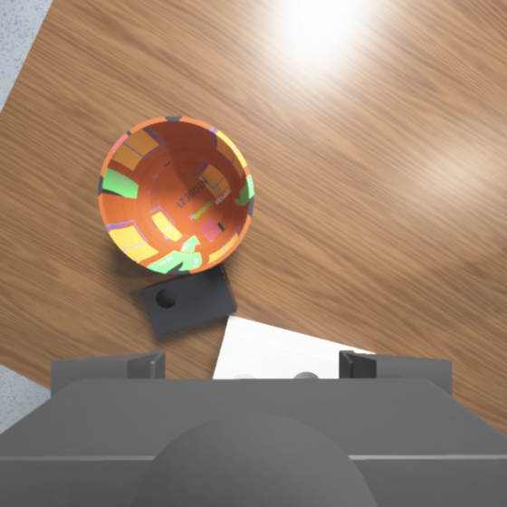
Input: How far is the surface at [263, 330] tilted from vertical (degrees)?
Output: About 0 degrees.
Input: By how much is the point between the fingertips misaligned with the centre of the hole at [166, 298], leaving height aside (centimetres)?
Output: About 9.0 cm.
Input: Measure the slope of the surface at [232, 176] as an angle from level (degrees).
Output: About 57 degrees.
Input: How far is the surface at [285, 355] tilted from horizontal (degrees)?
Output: About 0 degrees.
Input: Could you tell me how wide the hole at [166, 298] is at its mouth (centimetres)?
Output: About 2.1 cm.
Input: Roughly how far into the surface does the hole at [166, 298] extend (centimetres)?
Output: About 1.3 cm.
